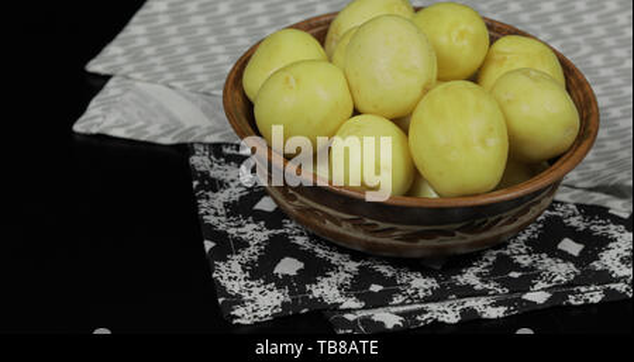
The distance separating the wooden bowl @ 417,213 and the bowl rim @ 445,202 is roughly 23 mm.
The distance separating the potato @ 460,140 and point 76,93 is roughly 423 mm.
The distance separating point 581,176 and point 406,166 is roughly 297 mm.
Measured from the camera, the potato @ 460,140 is 749 mm away.
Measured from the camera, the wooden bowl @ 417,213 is 766 mm away.
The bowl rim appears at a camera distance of 753 mm.
